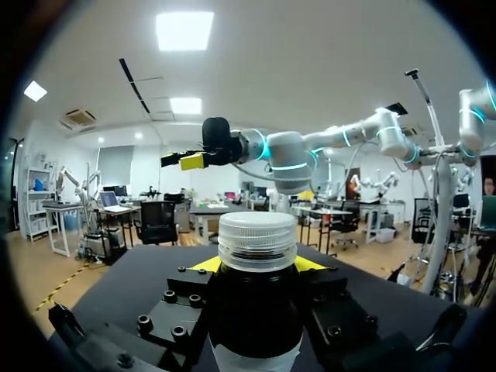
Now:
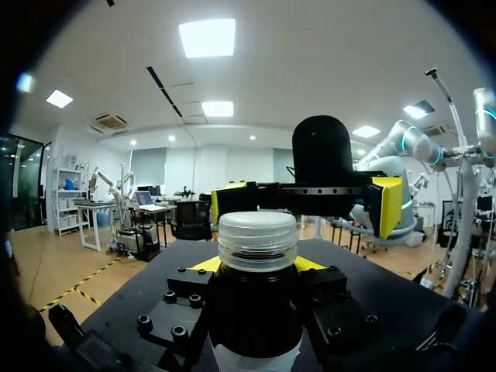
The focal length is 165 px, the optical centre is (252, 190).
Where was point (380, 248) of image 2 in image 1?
[350, 245]
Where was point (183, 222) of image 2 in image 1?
[148, 224]
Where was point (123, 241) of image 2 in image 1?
[90, 245]
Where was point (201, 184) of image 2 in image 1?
[166, 183]
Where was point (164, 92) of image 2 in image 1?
[134, 86]
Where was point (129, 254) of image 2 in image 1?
[97, 259]
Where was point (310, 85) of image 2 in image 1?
[281, 84]
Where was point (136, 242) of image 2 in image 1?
[102, 246]
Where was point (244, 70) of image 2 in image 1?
[215, 66]
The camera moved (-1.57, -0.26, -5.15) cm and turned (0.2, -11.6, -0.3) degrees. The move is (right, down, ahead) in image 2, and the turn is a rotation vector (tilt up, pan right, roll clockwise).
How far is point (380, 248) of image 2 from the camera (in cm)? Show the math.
Match in image 1: (350, 245)
Lens distortion: too large to triangulate
Depth ≈ 240.4 cm
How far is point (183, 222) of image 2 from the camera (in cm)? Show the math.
Match in image 1: (148, 224)
Lens distortion: too large to triangulate
Depth ≈ 185.0 cm
